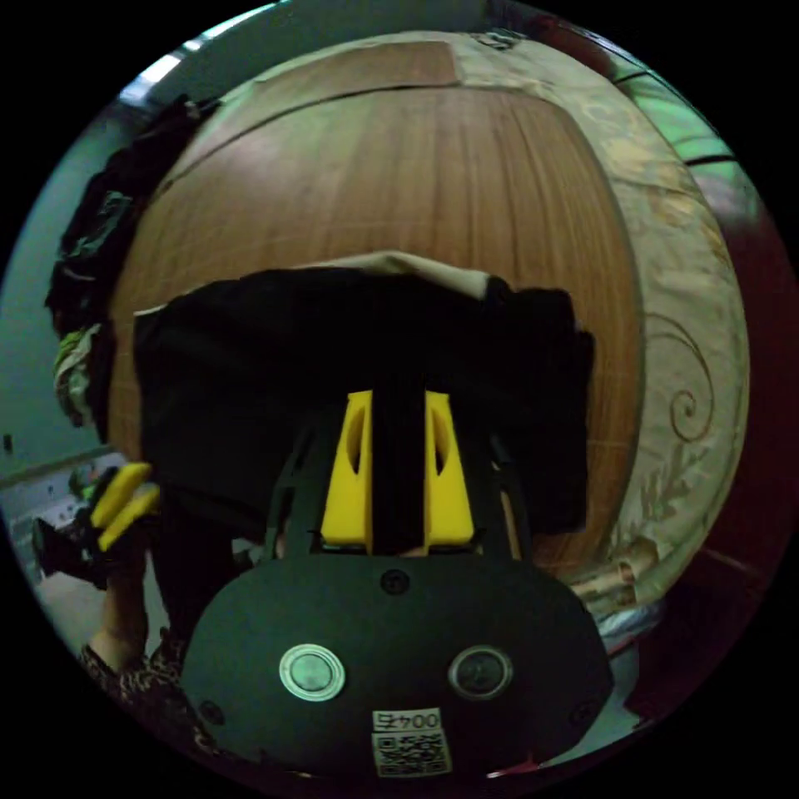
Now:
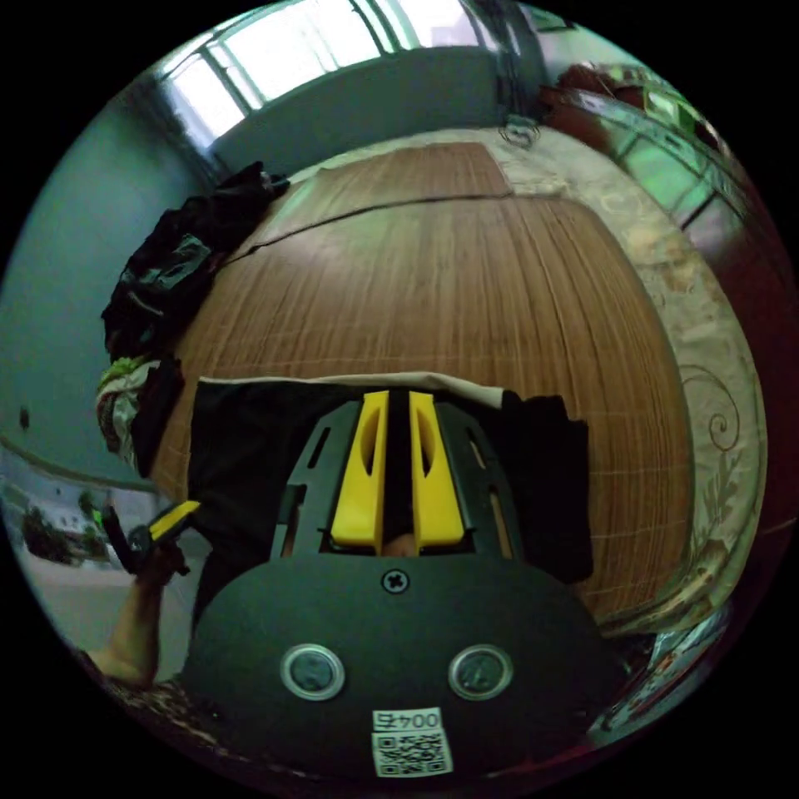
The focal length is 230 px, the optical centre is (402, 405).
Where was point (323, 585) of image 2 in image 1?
on the gripper
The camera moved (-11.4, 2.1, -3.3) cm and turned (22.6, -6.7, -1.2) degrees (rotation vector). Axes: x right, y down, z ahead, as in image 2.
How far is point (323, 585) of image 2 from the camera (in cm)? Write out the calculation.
Match in image 1: it moves with the camera, so can't triangulate
Depth ≈ 4.2 cm
